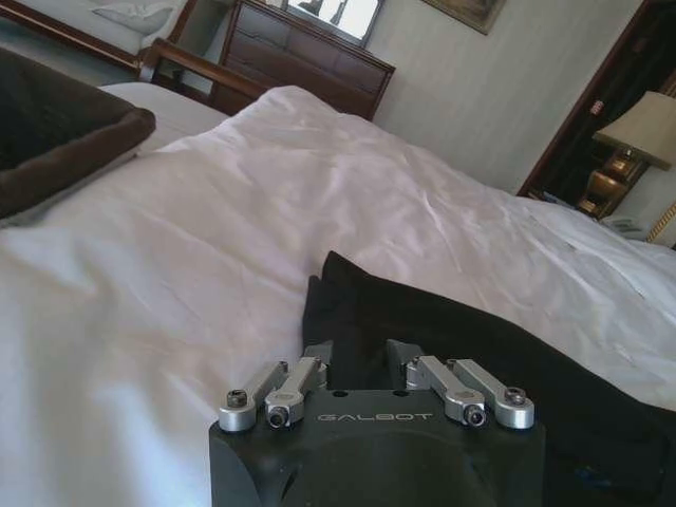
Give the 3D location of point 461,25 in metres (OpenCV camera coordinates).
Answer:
(0.943, -1.812, 3.224)

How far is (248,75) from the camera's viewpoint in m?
2.902

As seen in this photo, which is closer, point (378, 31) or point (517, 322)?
point (517, 322)

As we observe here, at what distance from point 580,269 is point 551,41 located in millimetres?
3084

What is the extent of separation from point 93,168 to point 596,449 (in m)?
0.500

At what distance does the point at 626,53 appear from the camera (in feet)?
10.431

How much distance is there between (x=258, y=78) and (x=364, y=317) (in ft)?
9.587

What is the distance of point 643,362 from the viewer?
0.647 meters

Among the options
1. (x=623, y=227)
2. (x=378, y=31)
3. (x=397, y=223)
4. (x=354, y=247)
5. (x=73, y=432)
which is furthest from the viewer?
(x=378, y=31)

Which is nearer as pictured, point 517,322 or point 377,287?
point 377,287

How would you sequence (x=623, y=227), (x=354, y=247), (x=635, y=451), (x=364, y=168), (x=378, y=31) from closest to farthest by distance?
(x=635, y=451) < (x=354, y=247) < (x=364, y=168) < (x=623, y=227) < (x=378, y=31)

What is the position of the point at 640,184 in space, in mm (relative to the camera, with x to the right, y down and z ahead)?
(1831, -452, 2518)

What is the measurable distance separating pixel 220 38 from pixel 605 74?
9.861ft

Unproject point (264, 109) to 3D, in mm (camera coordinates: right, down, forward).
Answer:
(-180, -356, 993)

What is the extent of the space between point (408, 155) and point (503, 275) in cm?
70.9

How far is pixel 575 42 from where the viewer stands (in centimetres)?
327.5

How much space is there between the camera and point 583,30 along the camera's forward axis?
3.234 metres

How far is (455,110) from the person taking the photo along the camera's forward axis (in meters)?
3.502

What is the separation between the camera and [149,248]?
1.009ft

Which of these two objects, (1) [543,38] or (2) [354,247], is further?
(1) [543,38]

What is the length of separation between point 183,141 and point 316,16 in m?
3.081

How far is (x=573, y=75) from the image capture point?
11.083 ft

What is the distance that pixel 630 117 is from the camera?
2.301 m
